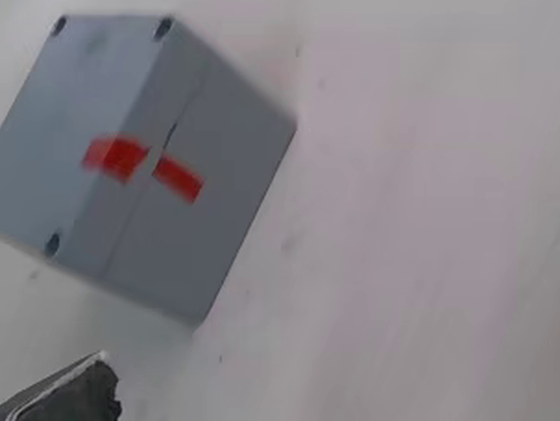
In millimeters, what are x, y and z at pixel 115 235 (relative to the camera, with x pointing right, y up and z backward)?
(-43, -7, -190)

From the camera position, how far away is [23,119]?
221 mm

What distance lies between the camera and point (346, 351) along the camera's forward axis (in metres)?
0.17

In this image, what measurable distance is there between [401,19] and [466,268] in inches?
3.43

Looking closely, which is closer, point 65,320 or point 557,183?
point 557,183

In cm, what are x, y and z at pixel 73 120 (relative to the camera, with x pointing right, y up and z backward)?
(-5.6, 2.4, -20.0)

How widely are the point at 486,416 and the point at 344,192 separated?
0.238 ft

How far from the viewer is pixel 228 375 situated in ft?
0.59

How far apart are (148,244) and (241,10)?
100mm

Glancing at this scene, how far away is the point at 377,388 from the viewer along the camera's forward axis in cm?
15.9

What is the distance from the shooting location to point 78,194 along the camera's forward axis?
185mm

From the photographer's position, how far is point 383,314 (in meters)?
0.17

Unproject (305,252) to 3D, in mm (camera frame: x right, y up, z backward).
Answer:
(7, -11, -189)

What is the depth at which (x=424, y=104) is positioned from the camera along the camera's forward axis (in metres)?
0.20

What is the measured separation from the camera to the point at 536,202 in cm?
16.5

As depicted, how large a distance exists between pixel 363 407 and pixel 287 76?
0.364 ft

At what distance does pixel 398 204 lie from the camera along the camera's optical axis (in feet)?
0.60

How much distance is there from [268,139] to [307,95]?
0.02 meters

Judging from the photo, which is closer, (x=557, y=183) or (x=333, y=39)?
(x=557, y=183)

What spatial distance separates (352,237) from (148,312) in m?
0.06
